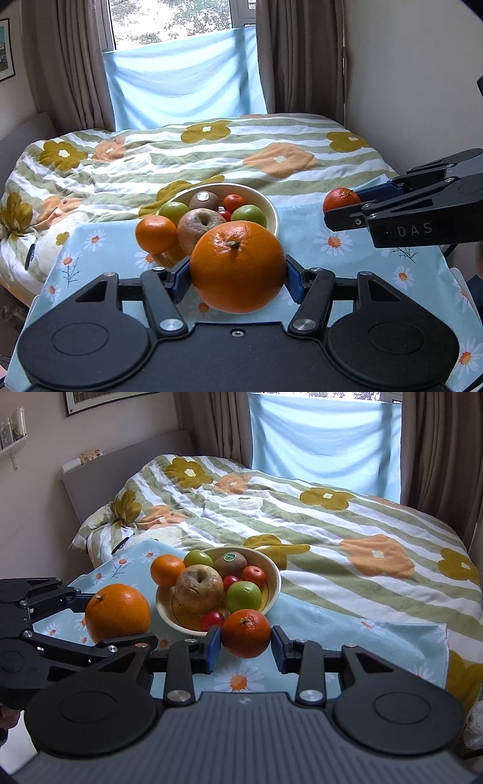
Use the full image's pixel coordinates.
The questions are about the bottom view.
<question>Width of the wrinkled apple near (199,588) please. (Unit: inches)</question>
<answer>2.9 in</answer>
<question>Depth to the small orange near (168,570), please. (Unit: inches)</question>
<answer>13.3 in</answer>
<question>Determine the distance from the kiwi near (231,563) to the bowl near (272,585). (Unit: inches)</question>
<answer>3.1 in</answer>
